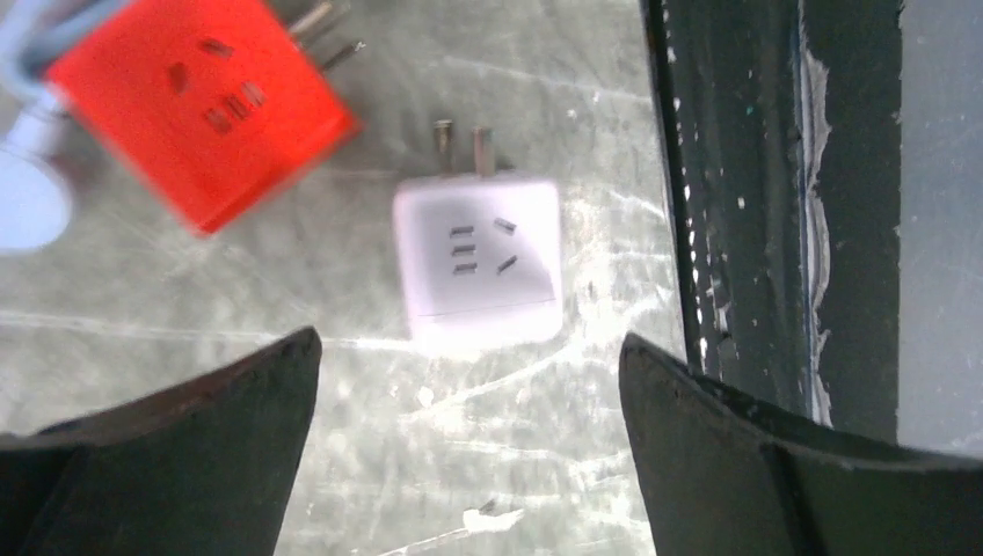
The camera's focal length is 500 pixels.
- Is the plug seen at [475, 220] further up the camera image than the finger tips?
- Yes.
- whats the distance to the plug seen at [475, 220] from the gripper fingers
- Approx. 4 centimetres.
